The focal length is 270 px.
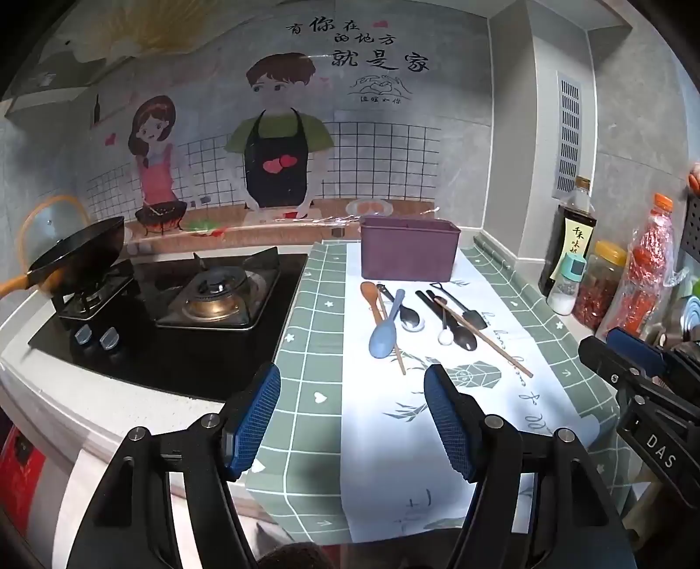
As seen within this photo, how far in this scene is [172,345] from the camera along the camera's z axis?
0.338 meters

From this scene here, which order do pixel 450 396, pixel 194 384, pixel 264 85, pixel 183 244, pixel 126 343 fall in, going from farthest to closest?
pixel 183 244 > pixel 264 85 > pixel 126 343 > pixel 194 384 > pixel 450 396

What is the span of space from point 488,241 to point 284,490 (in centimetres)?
66.5

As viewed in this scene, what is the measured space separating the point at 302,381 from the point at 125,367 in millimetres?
284

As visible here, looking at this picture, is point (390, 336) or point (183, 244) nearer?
point (390, 336)

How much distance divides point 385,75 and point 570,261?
0.563m

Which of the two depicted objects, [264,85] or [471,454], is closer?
[471,454]

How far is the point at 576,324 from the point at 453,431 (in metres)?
0.506

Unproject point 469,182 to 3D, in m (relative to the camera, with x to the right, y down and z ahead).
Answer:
(0.305, -0.294, 0.604)

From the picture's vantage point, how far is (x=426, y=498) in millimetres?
181

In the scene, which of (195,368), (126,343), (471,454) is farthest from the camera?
(126,343)

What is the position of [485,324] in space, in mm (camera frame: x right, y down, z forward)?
(217, 46, 395)

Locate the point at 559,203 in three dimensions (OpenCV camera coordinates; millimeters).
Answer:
(450, -199, 427)

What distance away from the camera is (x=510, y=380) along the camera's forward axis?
294 mm

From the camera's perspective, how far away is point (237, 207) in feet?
2.099

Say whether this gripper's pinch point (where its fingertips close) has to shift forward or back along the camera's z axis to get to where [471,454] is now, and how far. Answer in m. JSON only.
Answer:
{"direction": "back", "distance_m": 0.068}

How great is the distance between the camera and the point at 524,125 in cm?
39.1

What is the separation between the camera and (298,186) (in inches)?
24.28

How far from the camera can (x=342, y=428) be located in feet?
0.821

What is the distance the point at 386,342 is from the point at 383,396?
0.082 meters

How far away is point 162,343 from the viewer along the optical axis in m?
0.340

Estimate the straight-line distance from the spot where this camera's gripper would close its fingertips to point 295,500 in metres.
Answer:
0.160

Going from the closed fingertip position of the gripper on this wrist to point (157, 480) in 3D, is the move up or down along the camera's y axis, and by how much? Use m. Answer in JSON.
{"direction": "down", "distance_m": 0.021}

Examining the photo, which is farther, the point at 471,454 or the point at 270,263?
the point at 270,263

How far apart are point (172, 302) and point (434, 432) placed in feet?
1.572

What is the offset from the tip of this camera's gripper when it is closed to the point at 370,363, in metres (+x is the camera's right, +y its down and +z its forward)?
(0.025, 0.051, 0.202)

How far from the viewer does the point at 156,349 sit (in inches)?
12.93
